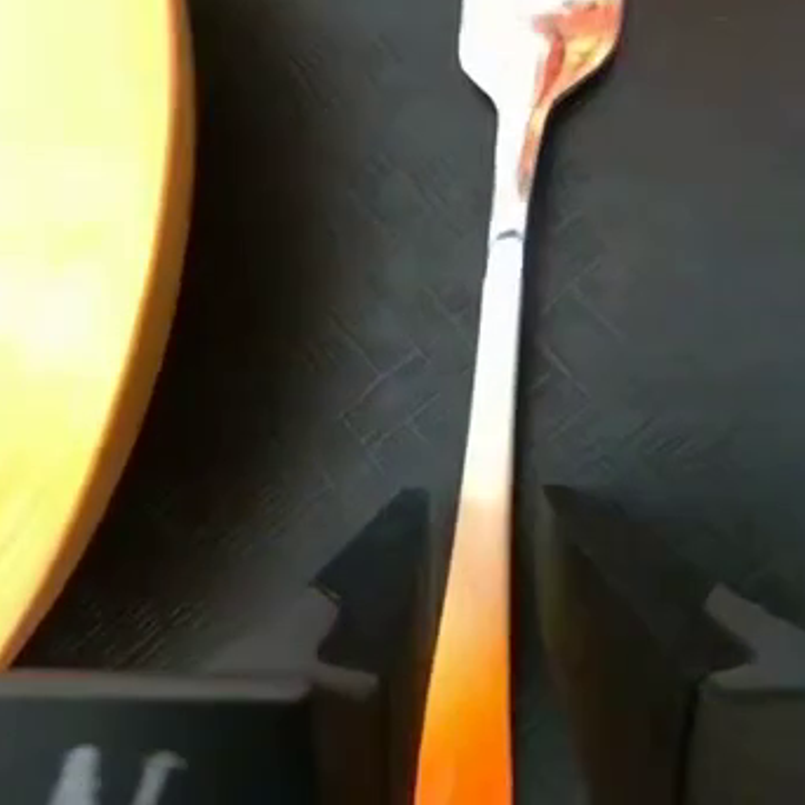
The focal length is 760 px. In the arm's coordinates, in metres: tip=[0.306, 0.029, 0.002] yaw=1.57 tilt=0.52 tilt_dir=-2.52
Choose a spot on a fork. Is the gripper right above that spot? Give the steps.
Fork: pixel (502, 311)
Spot straight below the gripper: (487, 512)
Error right in the image ~ 0.002 m
Error up in the image ~ 0.030 m
Image right, in the arm's axes = (cos(yaw), sin(yaw)) = (cos(1.57), sin(1.57)) = (0.001, 1.000)
Image up, in the arm's axes = (-sin(yaw), cos(yaw)) = (-1.000, 0.001)
Move = error right * image right + error up * image up = 0.002 * (0.001, 1.000) + 0.030 * (-1.000, 0.001) = (-0.030, 0.002) m
Goal = tip + move = (0.306, 0.029) + (-0.030, 0.002) = (0.276, 0.031) m
Length of the move = sqrt((-0.030)**2 + 0.002**2) = 0.030 m
Lined up (within 0.02 m)? 0.030 >= 0.02, so no
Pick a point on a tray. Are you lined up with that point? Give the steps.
Tray: pixel (756, 311)
Spot straight below the gripper: (487, 512)
Error right in the image ~ 0.038 m
Error up in the image ~ 0.029 m
Image right, in the arm's axes = (cos(yaw), sin(yaw)) = (cos(1.57), sin(1.57)) = (0.001, 1.000)
Image up, in the arm's axes = (-sin(yaw), cos(yaw)) = (-1.000, 0.001)
Move = error right * image right + error up * image up = 0.038 * (0.001, 1.000) + 0.029 * (-1.000, 0.001) = (-0.029, 0.038) m
Goal = tip + move = (0.306, 0.029) + (-0.029, 0.038) = (0.277, 0.067) m
Length of the move = sqrt((-0.029)**2 + 0.038**2) = 0.048 m
Lined up (within 0.02 m)? 0.048 >= 0.02, so no
